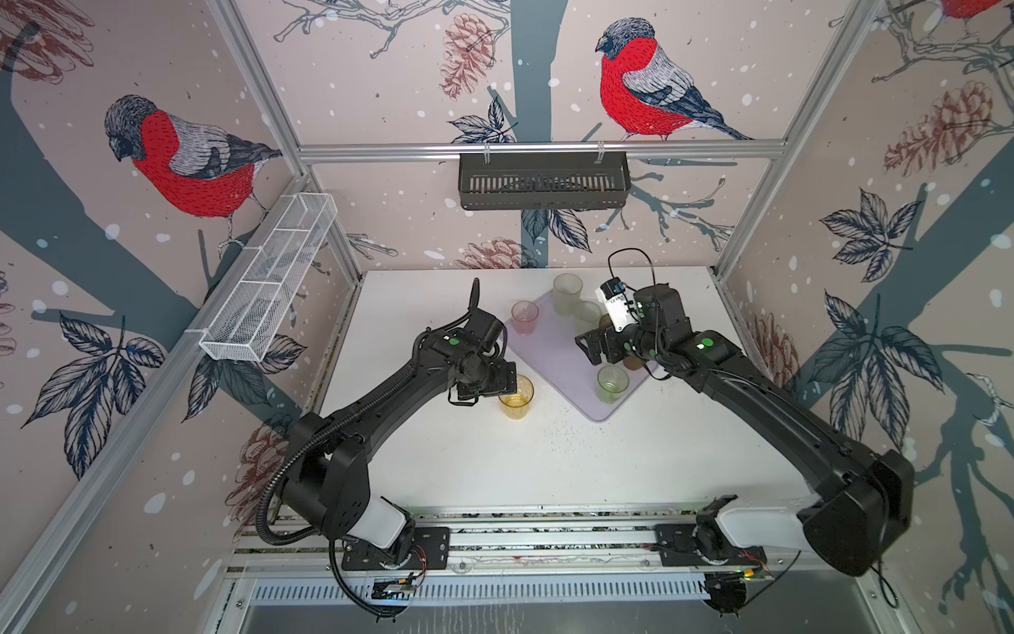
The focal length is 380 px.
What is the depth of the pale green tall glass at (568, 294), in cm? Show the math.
Endpoints: (568, 272), (568, 316)
Physical size ≈ 12.8 cm
Size in pixels = 316 - 272 = 44 px
Distance = focal length × physical size / size in pixels = 380 × 12.8 / 44 = 110.5 cm
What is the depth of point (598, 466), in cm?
85.0
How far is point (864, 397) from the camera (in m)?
0.743
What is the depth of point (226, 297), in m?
0.690
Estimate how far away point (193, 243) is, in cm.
68.7
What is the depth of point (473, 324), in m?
0.676
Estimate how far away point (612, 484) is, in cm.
82.5
